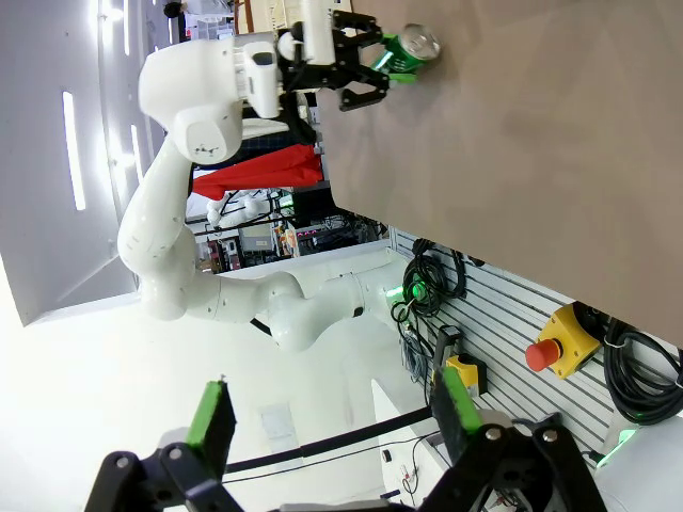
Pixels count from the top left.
Looking through the camera, pixel <299, 210> is about 3.16 m away.
For pixel <394, 394> versus pixel <177, 397>, closer to the camera is pixel <394, 394>.
Out of pixel <145, 147> and pixel <331, 365>, closest to the camera is pixel <331, 365>.
From the viewpoint of this photo, pixel <311, 418> is 2.06 m away.
distance from pixel <177, 397> to pixel <115, 307> is roughly 0.59 m
Pixel <145, 147> and pixel <299, 210> are 3.90 m apart.
The camera sees pixel <115, 307> at a depth of 1.76 m.
